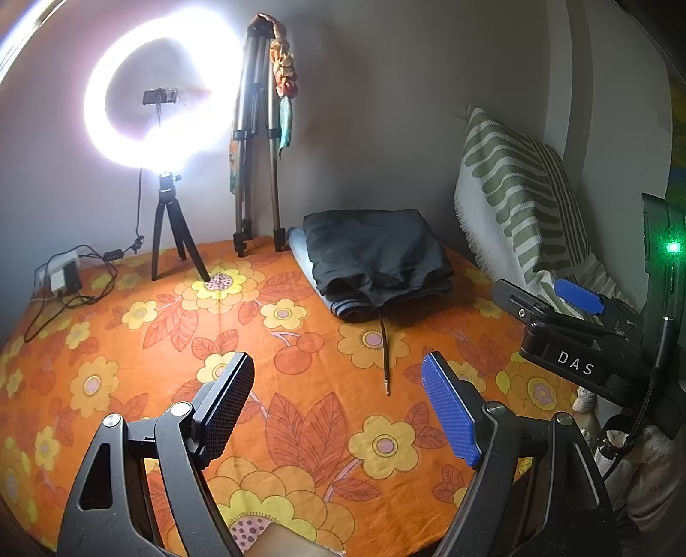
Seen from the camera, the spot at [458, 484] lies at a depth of 19 centimetres.
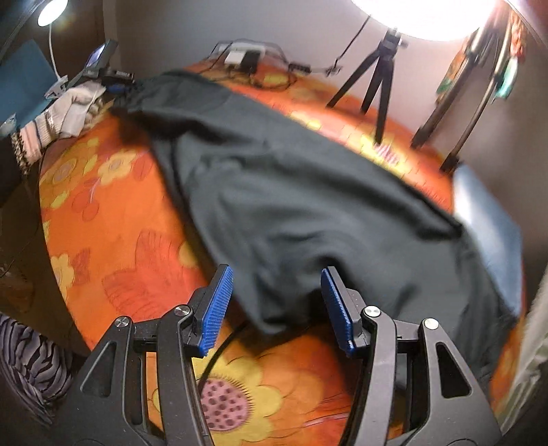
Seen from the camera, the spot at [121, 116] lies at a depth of 29 centimetres.
